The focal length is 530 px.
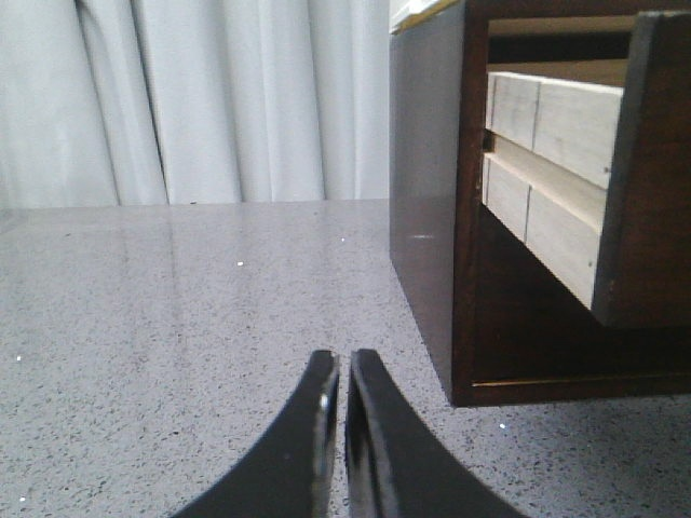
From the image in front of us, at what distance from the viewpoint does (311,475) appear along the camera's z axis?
69 millimetres

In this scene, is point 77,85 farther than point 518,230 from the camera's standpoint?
Yes

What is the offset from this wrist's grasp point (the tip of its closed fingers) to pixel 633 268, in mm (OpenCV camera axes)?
(76, -25, 24)

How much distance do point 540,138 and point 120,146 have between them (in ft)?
2.24

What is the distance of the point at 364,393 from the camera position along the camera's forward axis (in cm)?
9.2

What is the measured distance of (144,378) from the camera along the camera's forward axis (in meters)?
0.33

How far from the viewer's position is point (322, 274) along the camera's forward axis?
493 mm

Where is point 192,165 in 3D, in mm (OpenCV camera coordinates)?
(-214, -100, 745)

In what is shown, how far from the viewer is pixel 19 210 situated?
0.77m

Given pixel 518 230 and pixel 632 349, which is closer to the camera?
pixel 518 230

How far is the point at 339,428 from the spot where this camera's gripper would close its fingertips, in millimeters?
22

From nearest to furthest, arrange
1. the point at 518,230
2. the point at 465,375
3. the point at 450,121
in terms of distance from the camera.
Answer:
the point at 518,230 → the point at 450,121 → the point at 465,375

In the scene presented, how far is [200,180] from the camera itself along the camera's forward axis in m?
0.75

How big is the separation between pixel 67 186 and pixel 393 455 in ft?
2.62

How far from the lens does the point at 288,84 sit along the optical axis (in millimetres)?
708

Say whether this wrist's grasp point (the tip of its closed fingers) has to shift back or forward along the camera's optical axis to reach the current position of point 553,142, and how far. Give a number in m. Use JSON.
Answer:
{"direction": "forward", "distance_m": 0.058}

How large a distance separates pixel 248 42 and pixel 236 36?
18mm

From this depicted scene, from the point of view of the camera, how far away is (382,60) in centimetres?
70.1

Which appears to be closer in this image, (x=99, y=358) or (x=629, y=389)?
(x=629, y=389)

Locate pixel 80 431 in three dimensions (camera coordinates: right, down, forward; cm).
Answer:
(-14.2, 10.3, 28.7)

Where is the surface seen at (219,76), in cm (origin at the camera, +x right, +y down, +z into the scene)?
(-16.7, -21.4, 70.7)

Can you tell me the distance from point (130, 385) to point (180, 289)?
151 mm

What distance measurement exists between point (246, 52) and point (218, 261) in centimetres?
31.4

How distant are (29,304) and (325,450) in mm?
456

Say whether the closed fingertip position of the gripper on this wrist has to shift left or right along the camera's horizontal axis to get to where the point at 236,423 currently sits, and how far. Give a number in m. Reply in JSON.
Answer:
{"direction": "left", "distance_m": 0.058}

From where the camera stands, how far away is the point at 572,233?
163 mm

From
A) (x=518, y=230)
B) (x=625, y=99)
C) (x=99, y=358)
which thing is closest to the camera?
(x=625, y=99)
